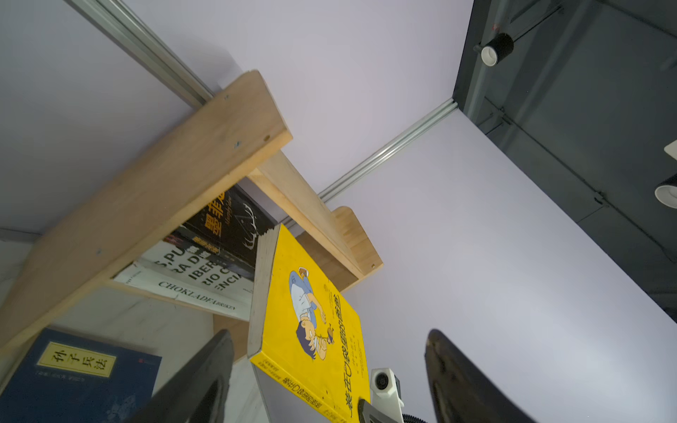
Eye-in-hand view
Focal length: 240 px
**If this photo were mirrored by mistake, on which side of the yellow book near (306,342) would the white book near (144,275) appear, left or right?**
right

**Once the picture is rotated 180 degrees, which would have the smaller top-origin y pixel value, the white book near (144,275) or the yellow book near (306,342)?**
the yellow book

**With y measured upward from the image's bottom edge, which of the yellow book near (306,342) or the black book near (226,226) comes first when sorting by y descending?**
the black book

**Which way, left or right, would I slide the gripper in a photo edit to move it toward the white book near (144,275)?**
left

